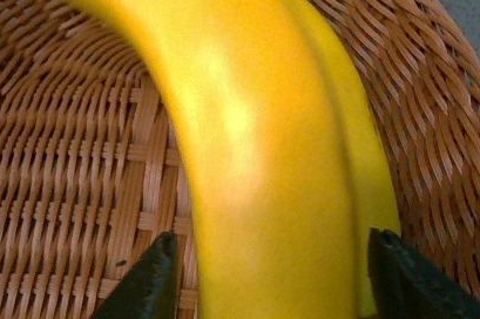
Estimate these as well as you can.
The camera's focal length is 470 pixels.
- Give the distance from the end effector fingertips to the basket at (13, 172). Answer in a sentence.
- Right now, the basket is 153 millimeters from the gripper tips.
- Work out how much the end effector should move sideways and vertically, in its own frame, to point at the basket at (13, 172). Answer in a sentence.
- In the gripper frame, pointing the fingers straight at the basket at (13, 172) calls for a shift of 103 millimeters left and 52 millimeters down.
